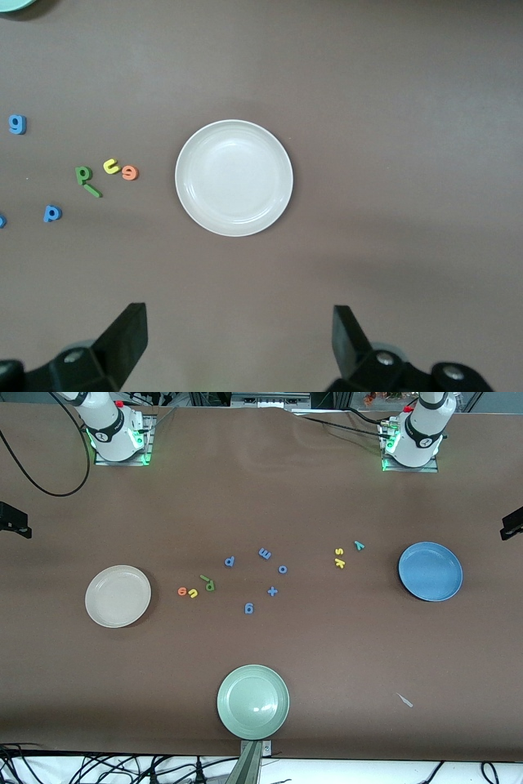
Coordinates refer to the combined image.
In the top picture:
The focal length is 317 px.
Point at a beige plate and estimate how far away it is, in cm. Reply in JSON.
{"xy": [235, 176], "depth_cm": 55.0}
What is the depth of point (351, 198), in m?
0.549
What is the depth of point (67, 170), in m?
0.567
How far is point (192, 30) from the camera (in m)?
0.509
